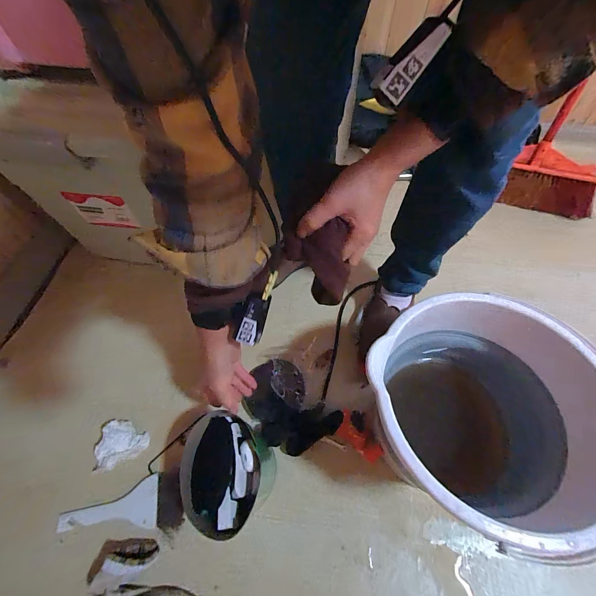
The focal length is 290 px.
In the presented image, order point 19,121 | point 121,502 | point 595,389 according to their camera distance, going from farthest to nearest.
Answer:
point 19,121
point 121,502
point 595,389

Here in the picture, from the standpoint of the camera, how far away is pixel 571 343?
0.362m

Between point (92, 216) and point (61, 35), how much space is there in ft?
1.013

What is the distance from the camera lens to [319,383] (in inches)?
22.47

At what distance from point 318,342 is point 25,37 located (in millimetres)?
742

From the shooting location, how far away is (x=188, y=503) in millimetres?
423

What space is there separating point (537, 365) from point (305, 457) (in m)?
0.380

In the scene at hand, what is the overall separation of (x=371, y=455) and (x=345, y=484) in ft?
0.210

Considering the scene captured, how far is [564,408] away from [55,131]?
106.5cm

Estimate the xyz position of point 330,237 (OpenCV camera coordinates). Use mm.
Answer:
(35, -66, 318)

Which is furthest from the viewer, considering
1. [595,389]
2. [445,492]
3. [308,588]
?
[308,588]

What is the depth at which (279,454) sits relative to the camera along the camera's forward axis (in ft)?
1.624

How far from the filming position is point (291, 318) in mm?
652

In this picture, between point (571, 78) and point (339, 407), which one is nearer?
point (571, 78)

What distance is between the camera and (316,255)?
1.062ft

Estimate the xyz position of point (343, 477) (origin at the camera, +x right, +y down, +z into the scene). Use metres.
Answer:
(0.076, 0.303, 0.494)

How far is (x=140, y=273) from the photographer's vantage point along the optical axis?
760 millimetres

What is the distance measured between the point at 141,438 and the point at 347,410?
14.52 inches

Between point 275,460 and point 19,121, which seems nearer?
point 275,460

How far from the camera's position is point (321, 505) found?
47.2 centimetres

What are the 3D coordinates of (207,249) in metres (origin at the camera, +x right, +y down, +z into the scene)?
(-0.087, -0.047, 0.281)

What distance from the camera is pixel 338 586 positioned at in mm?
417

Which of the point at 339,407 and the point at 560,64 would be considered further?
the point at 339,407
